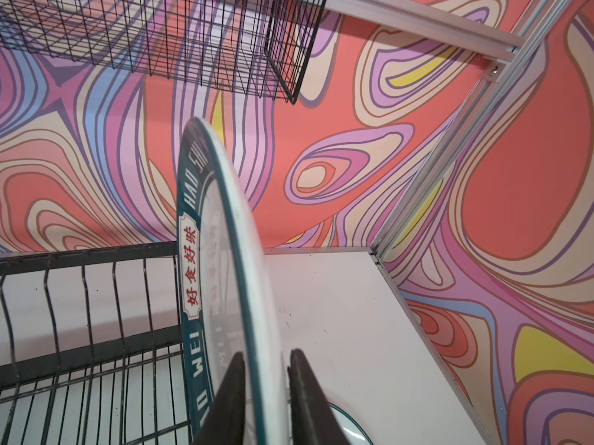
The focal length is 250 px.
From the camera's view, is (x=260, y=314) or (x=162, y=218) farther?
(x=162, y=218)

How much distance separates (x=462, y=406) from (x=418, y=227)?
333 millimetres

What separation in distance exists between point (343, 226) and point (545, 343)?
0.379 m

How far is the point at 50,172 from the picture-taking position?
36.0cm

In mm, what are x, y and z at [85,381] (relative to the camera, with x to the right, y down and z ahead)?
(-289, 205, 306)

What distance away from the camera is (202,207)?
0.162 m

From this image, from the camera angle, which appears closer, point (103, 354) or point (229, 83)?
point (103, 354)

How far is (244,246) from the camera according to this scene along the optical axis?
0.072 m

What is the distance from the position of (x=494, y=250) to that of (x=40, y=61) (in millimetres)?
753

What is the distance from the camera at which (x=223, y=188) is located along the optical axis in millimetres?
82

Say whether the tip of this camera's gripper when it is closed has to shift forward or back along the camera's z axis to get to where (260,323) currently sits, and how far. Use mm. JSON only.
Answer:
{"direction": "back", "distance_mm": 27}

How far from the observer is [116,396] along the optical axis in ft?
1.005

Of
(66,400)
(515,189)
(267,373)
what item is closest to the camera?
(267,373)

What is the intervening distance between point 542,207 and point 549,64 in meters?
0.203

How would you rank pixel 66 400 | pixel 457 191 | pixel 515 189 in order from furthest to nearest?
1. pixel 457 191
2. pixel 515 189
3. pixel 66 400

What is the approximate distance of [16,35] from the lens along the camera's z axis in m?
0.260

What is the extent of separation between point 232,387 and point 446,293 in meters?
0.611

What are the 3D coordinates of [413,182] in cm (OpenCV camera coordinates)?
(26.3, -8.8, 62.1)

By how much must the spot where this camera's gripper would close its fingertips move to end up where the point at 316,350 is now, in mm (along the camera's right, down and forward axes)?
(45, 164, 361)

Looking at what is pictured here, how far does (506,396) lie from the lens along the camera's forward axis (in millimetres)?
478

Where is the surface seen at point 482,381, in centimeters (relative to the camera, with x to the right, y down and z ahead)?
(33.6, 27.5, 51.1)

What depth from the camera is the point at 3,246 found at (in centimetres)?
40.1

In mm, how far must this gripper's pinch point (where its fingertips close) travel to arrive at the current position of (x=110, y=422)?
349

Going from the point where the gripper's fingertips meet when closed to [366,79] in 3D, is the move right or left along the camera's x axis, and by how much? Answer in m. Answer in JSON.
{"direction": "right", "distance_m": 0.128}

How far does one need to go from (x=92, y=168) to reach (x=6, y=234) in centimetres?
21.8

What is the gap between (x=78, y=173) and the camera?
1.232 feet

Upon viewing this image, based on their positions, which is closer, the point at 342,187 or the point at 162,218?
the point at 162,218
